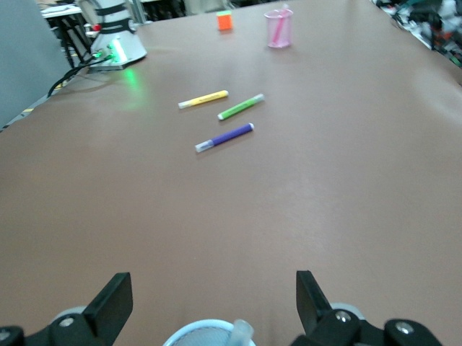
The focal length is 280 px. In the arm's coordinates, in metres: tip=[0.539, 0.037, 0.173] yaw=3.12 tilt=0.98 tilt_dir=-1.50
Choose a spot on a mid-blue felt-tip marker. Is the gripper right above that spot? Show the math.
Mid-blue felt-tip marker: at (241, 331)
Spot straight below the gripper: (234, 330)
Offset right in the picture ~ 0.006 m
Offset up in the picture ~ -0.002 m
Picture right, in the arm's axes = (cos(yaw), sin(yaw)) = (cos(3.12), sin(3.12)) = (-1.000, 0.022)
Picture up, in the arm's axes = (-sin(yaw), cos(yaw)) = (-0.022, -1.000)
Move = offset right * picture right + offset up * picture up = 0.006 * (-1.000, 0.022) + (-0.002) * (-0.022, -1.000) = (-0.006, 0.002) m
New position = tip + move = (0.539, 0.037) + (-0.006, 0.002) = (0.533, 0.039) m
Length of the move = sqrt((-0.006)**2 + 0.002**2) = 0.006 m
Lined up (within 0.02 m)? 0.006 < 0.02, so yes
